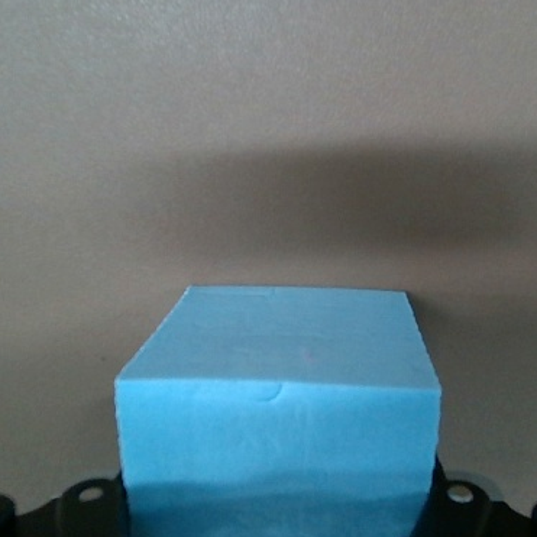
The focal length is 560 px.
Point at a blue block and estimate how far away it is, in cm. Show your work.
Pixel: (280, 407)
Endpoints: (119, 426), (437, 426)
Size in pixels = 437 - 119 = 318 px
Real size: about 6.0 cm
Distance = focal length * real size / size in pixels = 560 * 6.0 / 318 = 10.6 cm
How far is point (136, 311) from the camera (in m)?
0.160
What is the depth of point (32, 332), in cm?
16.0
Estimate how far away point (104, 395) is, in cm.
16.8
